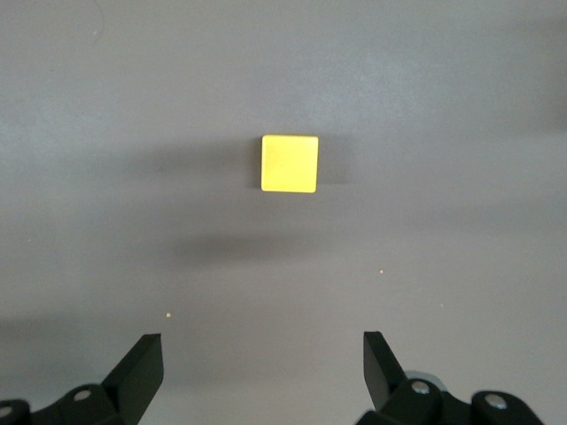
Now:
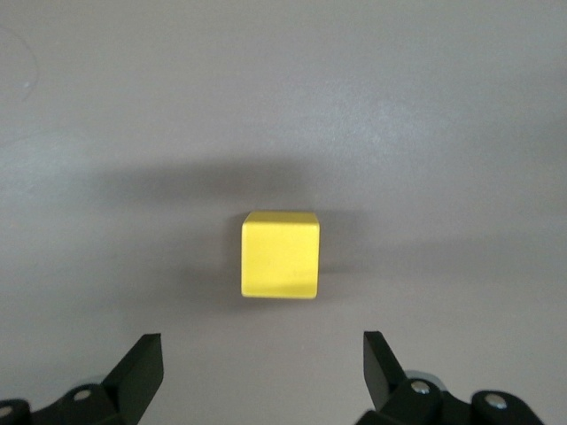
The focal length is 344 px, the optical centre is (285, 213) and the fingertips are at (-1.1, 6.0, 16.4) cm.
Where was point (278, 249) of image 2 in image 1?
[288, 155]
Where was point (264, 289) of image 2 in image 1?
[277, 185]
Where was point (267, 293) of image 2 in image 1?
[279, 189]
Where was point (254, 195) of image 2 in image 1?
[269, 121]
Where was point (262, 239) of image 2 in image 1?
[277, 147]
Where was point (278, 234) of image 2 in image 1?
[289, 144]
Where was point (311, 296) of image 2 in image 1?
[311, 191]
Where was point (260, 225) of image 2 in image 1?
[275, 136]
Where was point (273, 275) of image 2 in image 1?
[284, 175]
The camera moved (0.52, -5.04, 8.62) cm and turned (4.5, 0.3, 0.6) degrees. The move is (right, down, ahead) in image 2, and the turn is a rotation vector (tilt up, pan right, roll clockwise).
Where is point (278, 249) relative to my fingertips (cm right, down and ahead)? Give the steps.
Match in image 1: (288, 155)
Lens distortion: small
With the camera's turn undone = (288, 155) rotated by (-4.5, -0.3, -0.6) degrees = (286, 182)
Shift in y = 182 - 249 = -67 px
Pixels from centre = 182 - 213 = -31 px
Depth = (focal length · move down - pixels from centre · move ahead) / shift = (344 · (-5.04) - (-31) · 8.62) / (-67) = (-1733.76 - (-267.22)) / (-67) = -1466.54 / (-67) = 21.9 cm
Right of the camera = (x - centre x) · depth / focal length = (278 - 285) · 21.9 / 344 = -0.4 cm
Down from the camera = (y - centre y) · depth / focal length = (249 - 213) · 21.9 / 344 = 2.3 cm
Offset = (right, down, depth) - fingertips = (-0.4, 2.3, 21.9) - (-1.1, 6.0, 16.4) = (0.7, -3.7, 5.5) cm
Would the fingertips close on that exact spot? no
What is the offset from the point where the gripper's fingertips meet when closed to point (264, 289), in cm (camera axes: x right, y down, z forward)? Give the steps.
Match in image 1: (277, 185)
Lens distortion: small
With the camera's turn undone = (277, 185) rotated by (-4.5, -0.3, -0.6) degrees = (275, 212)
Shift in y = 212 - 289 = -77 px
Pixels from centre = 212 - 213 = -1 px
Depth = (focal length · move down - pixels from centre · move ahead) / shift = (344 · (-5.04) - (-1) · 8.62) / (-77) = (-1733.76 - (-8.62)) / (-77) = -1725.14 / (-77) = 22.4 cm
Right of the camera = (x - centre x) · depth / focal length = (264 - 285) · 22.4 / 344 = -1.4 cm
Down from the camera = (y - centre y) · depth / focal length = (289 - 213) · 22.4 / 344 = 4.9 cm
Offset = (right, down, depth) - fingertips = (-1.4, 4.9, 22.4) - (-1.1, 6.0, 16.4) = (-0.3, -1.1, 6.0) cm
Would the fingertips close on that exact spot? no
